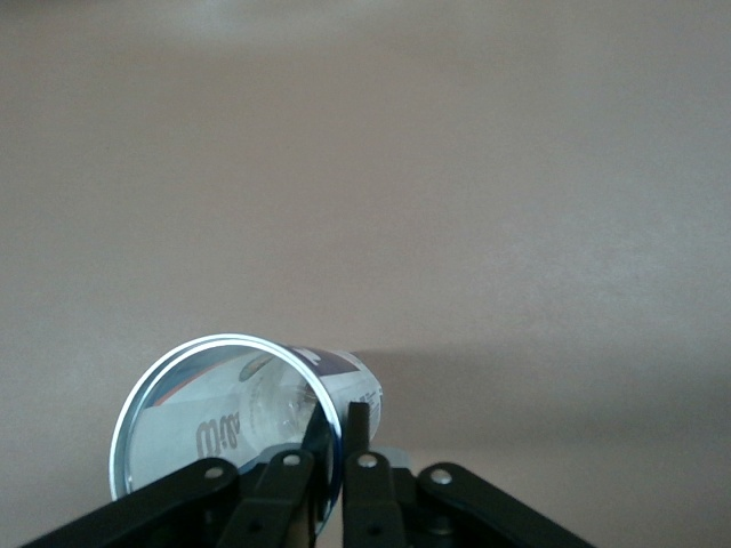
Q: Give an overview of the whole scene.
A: A black two-fingered gripper reaches in from the bottom edge and pinches the wall of a transparent, round container with a printed label. The container is tilted so its open end faces the camera. Behind it is a plain beige-grey surface with a soft shadow to the right.
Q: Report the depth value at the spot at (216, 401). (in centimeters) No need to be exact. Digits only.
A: 20
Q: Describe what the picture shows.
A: A black robotic gripper holds a clear plastic cup-like container by its rim against a plain beige-grey background.
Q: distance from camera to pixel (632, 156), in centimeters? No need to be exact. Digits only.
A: 36
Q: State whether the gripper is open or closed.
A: Nearly closed, gripping a container's wall
